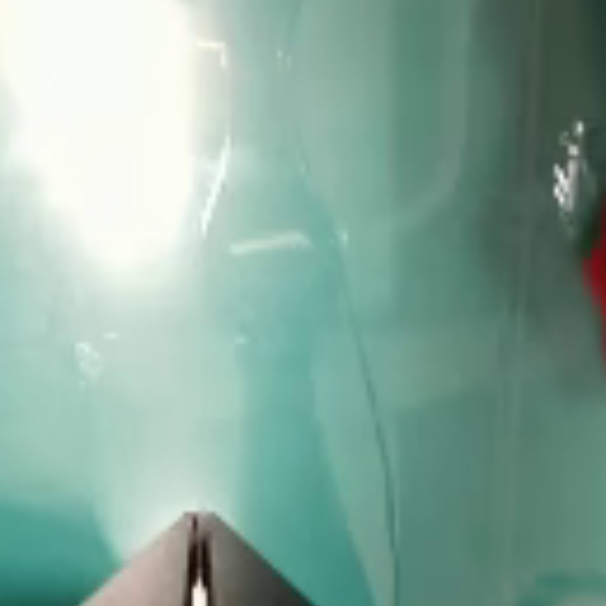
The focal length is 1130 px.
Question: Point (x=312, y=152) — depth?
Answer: Estimated at 13.1 inches.

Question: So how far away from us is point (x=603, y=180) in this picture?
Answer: It's roughly 13.3 inches from the lens.

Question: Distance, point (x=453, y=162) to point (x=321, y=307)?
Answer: Looks like 2.4 inches.

